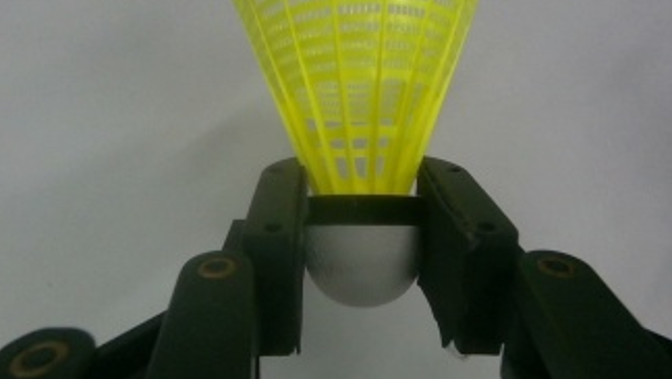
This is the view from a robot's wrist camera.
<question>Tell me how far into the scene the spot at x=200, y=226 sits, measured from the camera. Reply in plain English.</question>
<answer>That's 14.6 cm.</answer>
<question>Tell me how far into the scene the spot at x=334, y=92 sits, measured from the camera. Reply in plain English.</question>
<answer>That's 9.1 cm.</answer>
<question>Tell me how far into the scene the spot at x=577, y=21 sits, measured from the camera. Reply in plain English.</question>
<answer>That's 23.8 cm.</answer>
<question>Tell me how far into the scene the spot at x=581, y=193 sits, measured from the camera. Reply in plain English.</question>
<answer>That's 20.5 cm.</answer>
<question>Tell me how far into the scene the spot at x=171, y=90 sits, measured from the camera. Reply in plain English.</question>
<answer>That's 15.4 cm.</answer>
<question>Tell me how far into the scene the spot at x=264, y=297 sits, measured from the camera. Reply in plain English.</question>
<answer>That's 7.5 cm.</answer>
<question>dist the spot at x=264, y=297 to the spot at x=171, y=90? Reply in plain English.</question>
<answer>That's roughly 10.6 cm.</answer>
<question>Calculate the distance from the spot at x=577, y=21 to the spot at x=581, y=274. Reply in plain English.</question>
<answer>~21.5 cm</answer>
